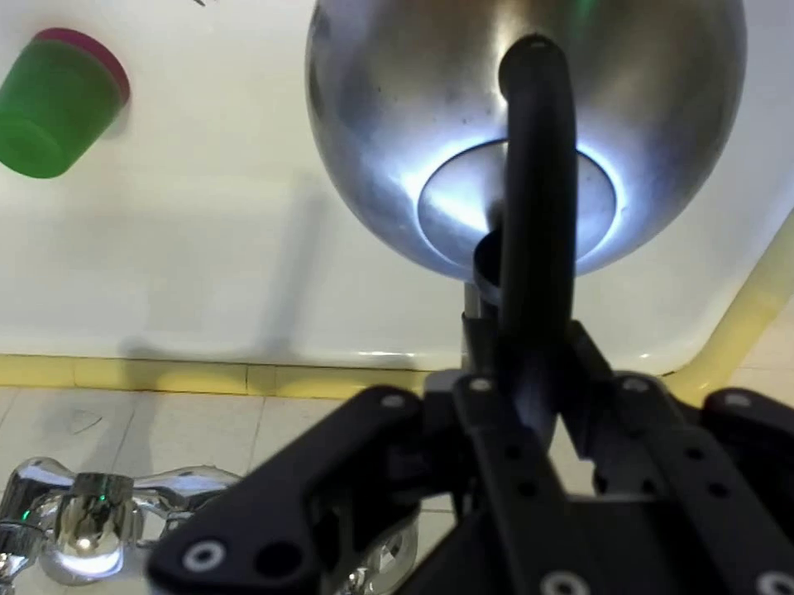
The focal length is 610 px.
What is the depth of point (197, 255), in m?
0.540
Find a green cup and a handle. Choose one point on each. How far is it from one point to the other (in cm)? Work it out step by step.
Green cup: at (45, 107), depth ≈ 42.3 cm
Handle: at (538, 197), depth ≈ 14.6 cm
Gap in the image plane ≈ 30.5 cm
Depth gap = 42.3 − 14.6 = 27.7 cm
Total distance = √(gap in the image plane² + depth gap²) = √(30.5² + 27.7²) = 41.2 cm
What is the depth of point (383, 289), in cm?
51.4
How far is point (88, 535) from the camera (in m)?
0.348
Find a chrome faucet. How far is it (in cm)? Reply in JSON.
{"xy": [92, 528], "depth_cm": 35.0}
